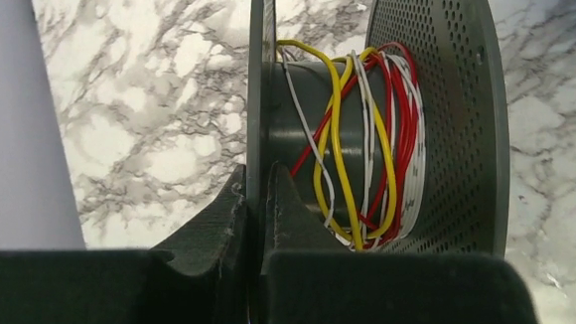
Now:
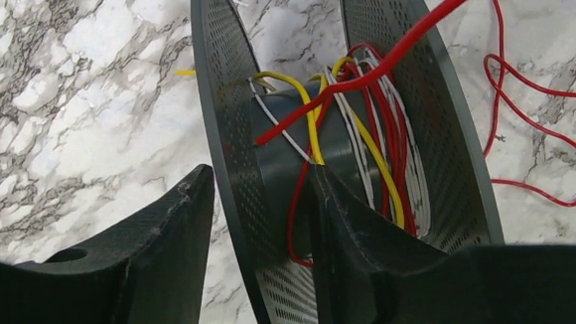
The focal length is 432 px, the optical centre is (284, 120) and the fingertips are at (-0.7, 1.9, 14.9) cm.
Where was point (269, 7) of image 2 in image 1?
[528, 94]
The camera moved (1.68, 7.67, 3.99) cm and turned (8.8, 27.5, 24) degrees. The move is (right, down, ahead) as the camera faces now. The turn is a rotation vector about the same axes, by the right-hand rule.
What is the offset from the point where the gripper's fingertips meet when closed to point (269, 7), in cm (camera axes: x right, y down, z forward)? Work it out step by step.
Match in image 1: (528, 94)
Lens distortion: small
Without the rotation = (528, 94) rotated by (-8.8, -27.5, -24) degrees = (289, 115)
Shift in y = 115 − 7 = 108 px
Pixels from centre = 115 − 120 = -5 px
Depth = (focal length × move down − pixels from centre × move ahead) ÷ shift = (432 × 7.67 − (-5) × 3.99) ÷ 108 = (3313.44 − (-19.95)) ÷ 108 = 3333.39 ÷ 108 = 30.9 cm
Right of the camera = (x − centre x) × depth ÷ focal length = (269 − 284) × 30.9 ÷ 432 = -1.1 cm
Down from the camera = (y − centre y) × depth ÷ focal length = (7 − 120) × 30.9 ÷ 432 = -8.1 cm
From the fingertips = (right, down, depth) − fingertips = (-1.1, -8.1, 30.9) − (-0.7, 1.9, 14.9) = (-0.4, -10.0, 16.0) cm
Between the fingers? no
